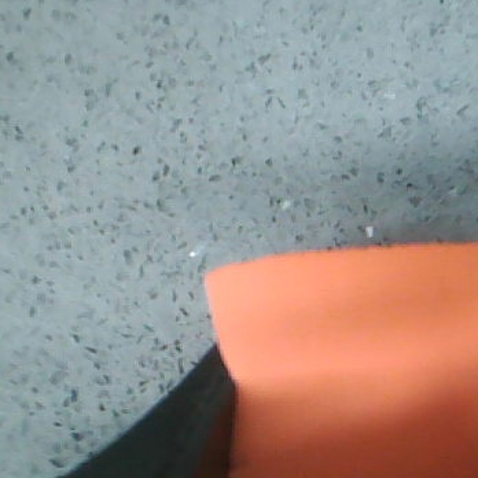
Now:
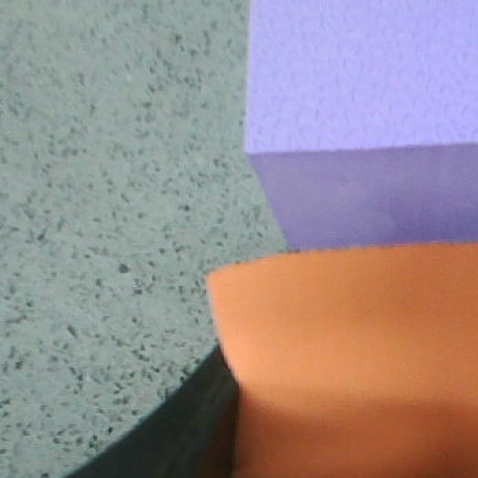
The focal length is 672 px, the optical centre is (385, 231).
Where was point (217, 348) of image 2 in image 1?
on the gripper
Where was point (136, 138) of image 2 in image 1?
out of view
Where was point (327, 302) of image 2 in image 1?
moved
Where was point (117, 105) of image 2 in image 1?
out of view
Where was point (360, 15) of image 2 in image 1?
out of view
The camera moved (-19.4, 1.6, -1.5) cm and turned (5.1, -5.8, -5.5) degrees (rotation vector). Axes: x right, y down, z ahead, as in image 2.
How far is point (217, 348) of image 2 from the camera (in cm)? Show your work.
Match in image 1: it moves with the camera, so can't triangulate
Depth by eye ≈ 11.1 cm
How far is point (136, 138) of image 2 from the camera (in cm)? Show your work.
Match in image 1: out of view, so can't triangulate
Depth by eye ≈ 21.3 cm
